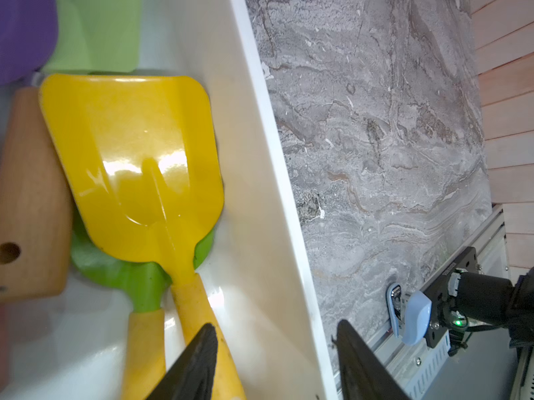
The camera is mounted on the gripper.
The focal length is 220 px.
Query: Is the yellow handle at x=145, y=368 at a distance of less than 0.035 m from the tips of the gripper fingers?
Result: No
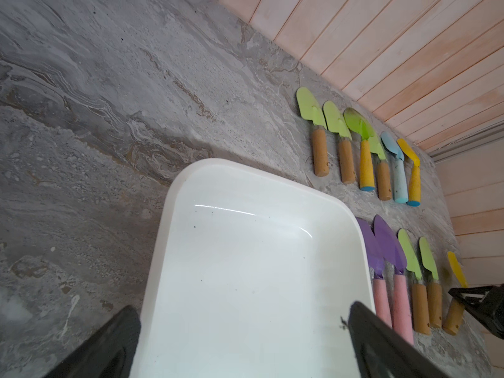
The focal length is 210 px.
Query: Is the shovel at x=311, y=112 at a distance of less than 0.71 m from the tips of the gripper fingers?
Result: Yes
